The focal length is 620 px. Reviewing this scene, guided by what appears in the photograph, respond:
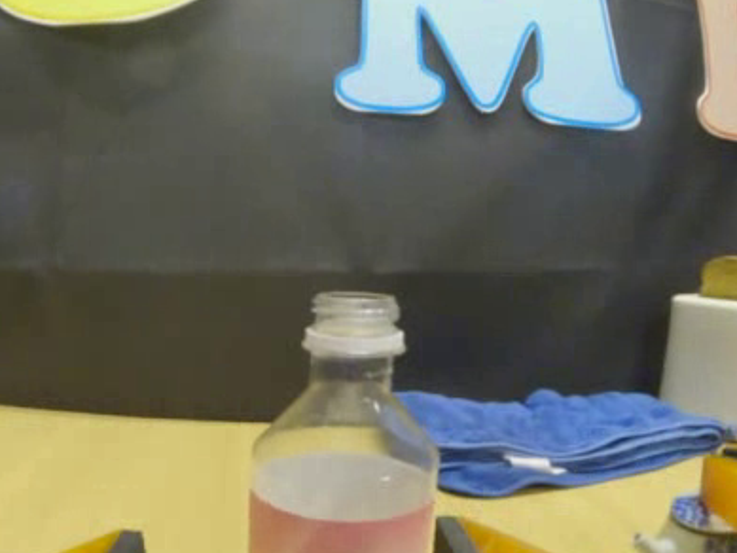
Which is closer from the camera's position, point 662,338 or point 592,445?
point 592,445

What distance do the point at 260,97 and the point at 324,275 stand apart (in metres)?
0.233

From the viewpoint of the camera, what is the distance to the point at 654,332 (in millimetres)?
724

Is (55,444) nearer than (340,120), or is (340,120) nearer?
(55,444)

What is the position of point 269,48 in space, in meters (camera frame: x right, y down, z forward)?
(-0.103, -0.291, 0.628)

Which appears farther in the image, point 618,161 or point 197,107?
point 618,161

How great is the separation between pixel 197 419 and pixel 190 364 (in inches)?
2.83

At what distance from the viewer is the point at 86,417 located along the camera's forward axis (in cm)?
60.7

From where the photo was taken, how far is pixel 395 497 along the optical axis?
0.169 meters

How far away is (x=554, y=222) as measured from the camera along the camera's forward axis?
2.267 ft

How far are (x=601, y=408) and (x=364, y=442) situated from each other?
544 mm

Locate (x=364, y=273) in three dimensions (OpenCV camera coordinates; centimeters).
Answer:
(-0.4, -0.3, 65.3)

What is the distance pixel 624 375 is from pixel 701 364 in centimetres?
11.1

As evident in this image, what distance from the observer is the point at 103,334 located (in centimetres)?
60.6

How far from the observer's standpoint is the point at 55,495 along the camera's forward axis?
403 mm

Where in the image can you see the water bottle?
[340,535]

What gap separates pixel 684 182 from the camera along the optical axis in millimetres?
727

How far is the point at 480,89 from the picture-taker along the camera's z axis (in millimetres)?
670
